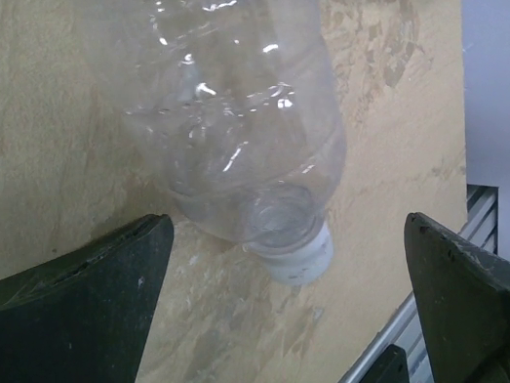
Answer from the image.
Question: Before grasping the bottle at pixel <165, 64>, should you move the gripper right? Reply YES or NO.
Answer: NO

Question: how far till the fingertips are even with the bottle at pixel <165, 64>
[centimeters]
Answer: Roughly 3.3 centimetres ahead of the tips.

